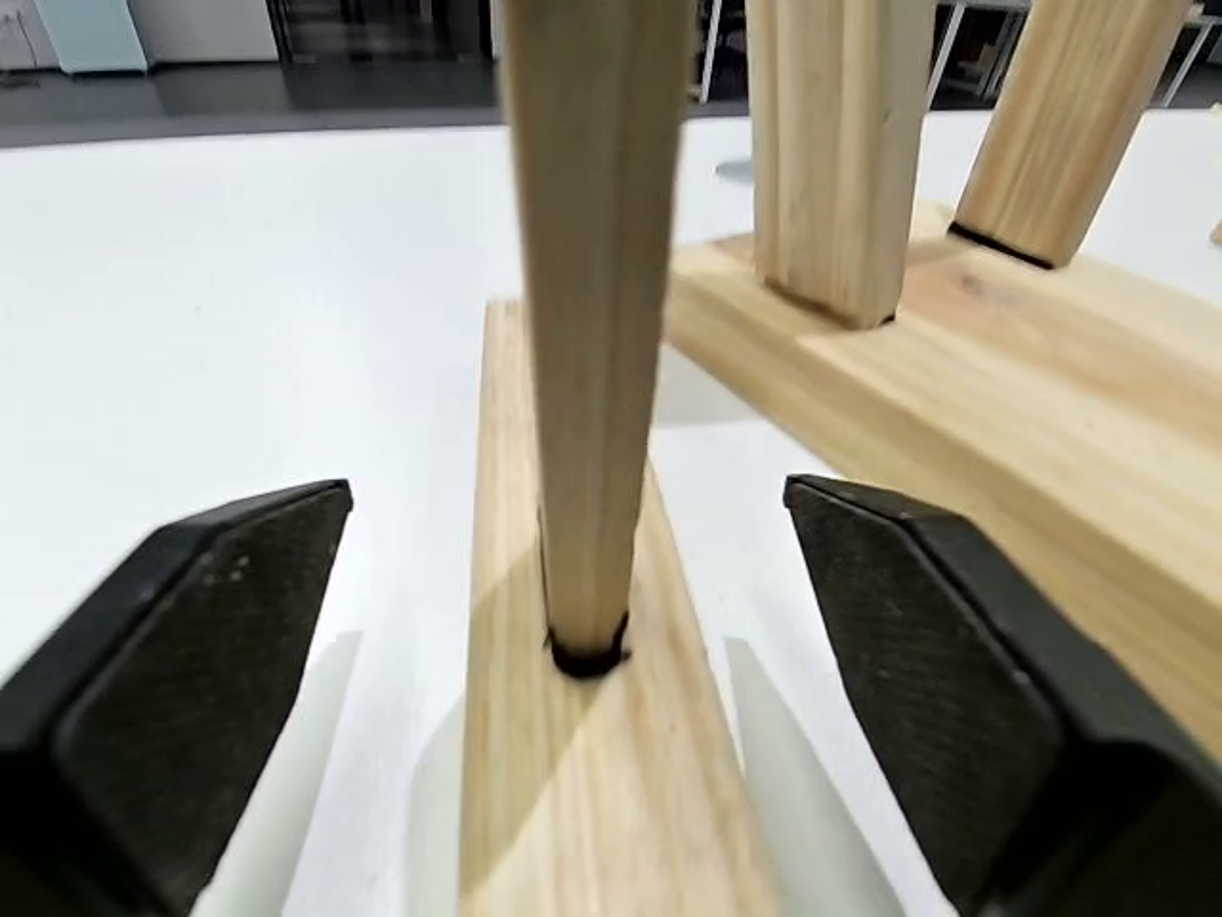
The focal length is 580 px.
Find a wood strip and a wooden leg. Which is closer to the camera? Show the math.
Wood strip: pixel (604, 797), depth ≈ 7.4 cm
Wooden leg: pixel (1093, 56), depth ≈ 16.8 cm
Compare the depths: 7.4 < 16.8
Closer to the camera: wood strip
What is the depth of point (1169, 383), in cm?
14.2
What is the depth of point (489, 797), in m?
0.075
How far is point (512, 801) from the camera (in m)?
0.074
